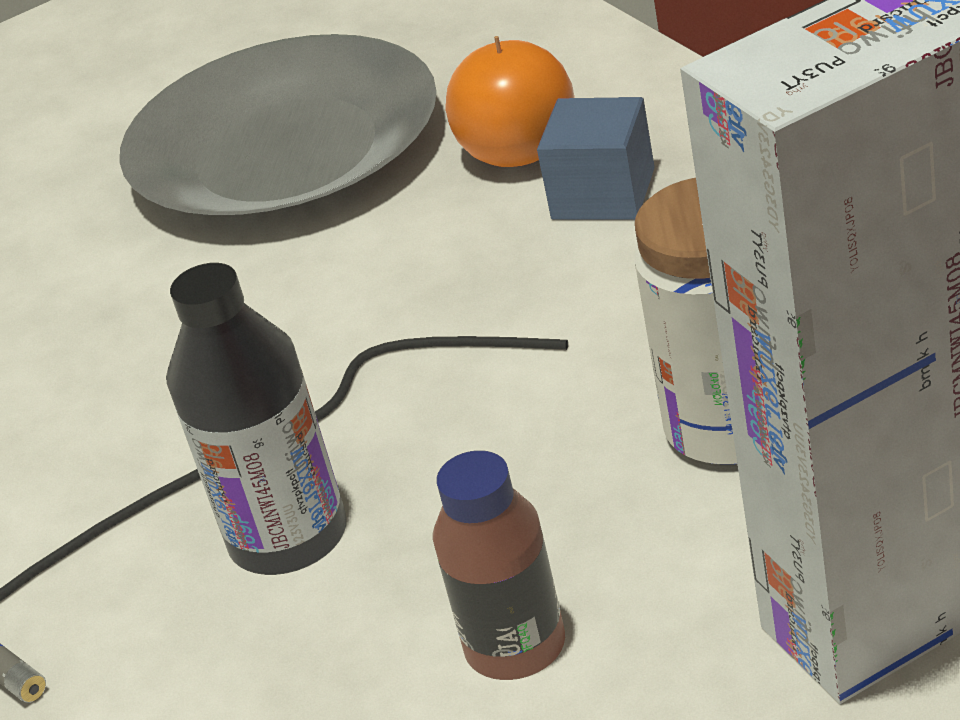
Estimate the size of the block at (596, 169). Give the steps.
Real size ≈ 6.7 cm
Edges: (596, 98), (596, 219)
Apparent size = 219 - 98 = 121 px
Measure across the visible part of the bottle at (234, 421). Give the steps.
Real size ≈ 5.8 cm
Edges: (186, 438), (309, 397)
Apparent size = √((309 - 186)² + (438 - 397)²) = 130 px
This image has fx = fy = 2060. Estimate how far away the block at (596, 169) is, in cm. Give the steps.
Distance from the camera = focal length × real size / apparent size = 2060 × 6.7 / 121 = 114.1 cm
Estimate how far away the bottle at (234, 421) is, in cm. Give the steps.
Distance from the camera = focal length × real size / apparent size = 2060 × 5.8 / 130 = 91.9 cm
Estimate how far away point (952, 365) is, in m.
0.775
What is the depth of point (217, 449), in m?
0.922
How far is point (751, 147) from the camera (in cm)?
69.3
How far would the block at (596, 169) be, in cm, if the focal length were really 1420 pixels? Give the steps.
Distance from the camera = focal length × real size / apparent size = 1420 × 6.7 / 121 = 78.6 cm
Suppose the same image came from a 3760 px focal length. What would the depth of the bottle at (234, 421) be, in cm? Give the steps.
Distance from the camera = focal length × real size / apparent size = 3760 × 5.8 / 130 = 167.8 cm
